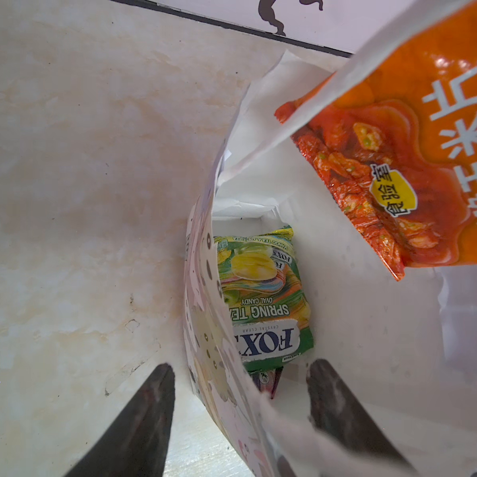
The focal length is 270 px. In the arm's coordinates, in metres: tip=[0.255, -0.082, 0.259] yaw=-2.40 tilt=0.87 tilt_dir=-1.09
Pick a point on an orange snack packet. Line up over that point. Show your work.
Orange snack packet: at (474, 144)
Where the gripper would land: (238, 381)
Gap right in the image ≈ 0.079 m
Gap up in the image ≈ 0.077 m
Image right, in the arm's axes = (cos(yaw), sin(yaw)) = (cos(-2.40), sin(-2.40)) = (-0.737, -0.675)
Image up, in the arm's axes = (-sin(yaw), cos(yaw)) = (0.675, -0.737)
Move = gap right · image right + gap up · image up = 0.079 · (-0.737, -0.675) + 0.077 · (0.675, -0.737) = (-0.006, -0.110) m
Target = tip + move = (0.255, -0.082) + (-0.006, -0.110) = (0.249, -0.192) m
Length of the move = √((-0.006)² + (-0.110)²) = 0.110 m
Lined up already (within 0.02 m)? 0.110 ≥ 0.02, so no
